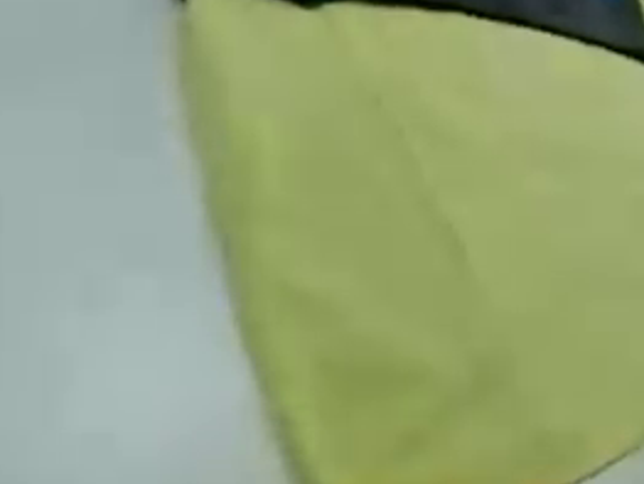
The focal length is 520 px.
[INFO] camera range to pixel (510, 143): 19.0 centimeters
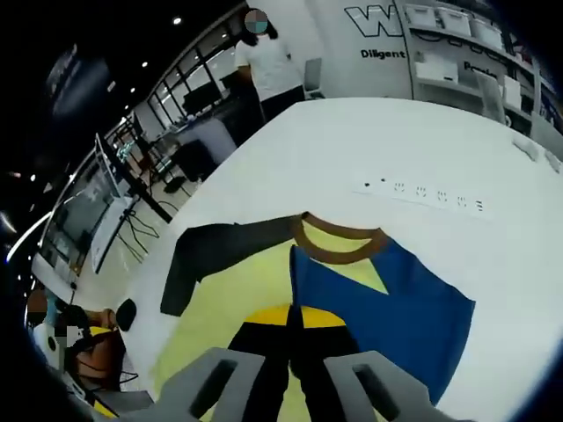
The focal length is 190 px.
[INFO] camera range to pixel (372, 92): 173.5 centimeters
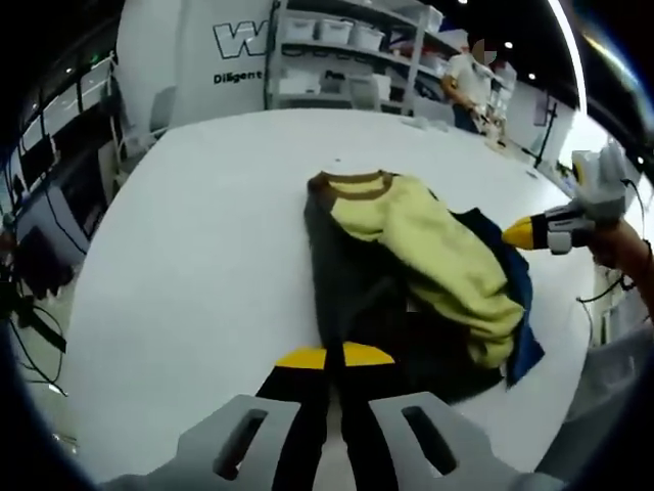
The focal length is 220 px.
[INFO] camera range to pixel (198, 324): 15.5 centimeters
